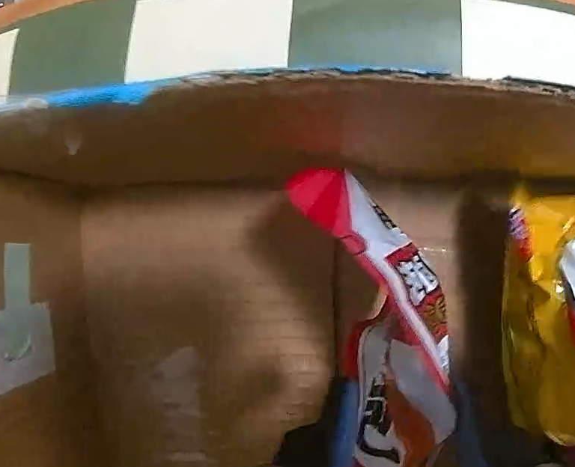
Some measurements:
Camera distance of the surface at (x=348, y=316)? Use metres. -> 0.186 metres
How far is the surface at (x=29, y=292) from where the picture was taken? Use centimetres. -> 15.8 centimetres
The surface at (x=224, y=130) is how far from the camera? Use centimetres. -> 11.5 centimetres
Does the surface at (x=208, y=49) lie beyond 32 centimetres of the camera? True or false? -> False
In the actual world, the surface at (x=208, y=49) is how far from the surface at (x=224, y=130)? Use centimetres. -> 10.1 centimetres
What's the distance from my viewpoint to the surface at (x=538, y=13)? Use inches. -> 7.1 inches
